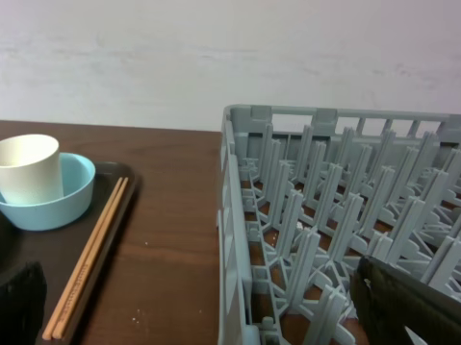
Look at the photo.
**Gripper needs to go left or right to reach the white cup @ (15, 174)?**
I'd say left.

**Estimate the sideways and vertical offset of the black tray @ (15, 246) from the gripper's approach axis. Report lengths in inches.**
The sideways and vertical offset from the gripper's axis to the black tray @ (15, 246) is 7.6 in to the left and 5.6 in down.

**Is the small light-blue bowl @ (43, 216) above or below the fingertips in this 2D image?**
The small light-blue bowl @ (43, 216) appears above the fingertips in the 2D image.

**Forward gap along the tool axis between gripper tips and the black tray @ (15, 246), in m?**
I'd say 0.197 m.

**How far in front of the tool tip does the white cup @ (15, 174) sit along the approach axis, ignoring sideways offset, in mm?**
210 mm ahead.

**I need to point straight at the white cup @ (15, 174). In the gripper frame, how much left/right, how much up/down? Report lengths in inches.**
The sideways and vertical offset from the gripper's axis to the white cup @ (15, 174) is 7.1 in to the left and 2.4 in down.

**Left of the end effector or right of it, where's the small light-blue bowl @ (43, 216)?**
From what I can see, left.

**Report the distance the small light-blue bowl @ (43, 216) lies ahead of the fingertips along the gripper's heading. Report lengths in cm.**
Approx. 21.8 cm.

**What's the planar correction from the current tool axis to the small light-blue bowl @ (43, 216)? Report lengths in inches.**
It's 6.6 in to the left and 4.6 in down.

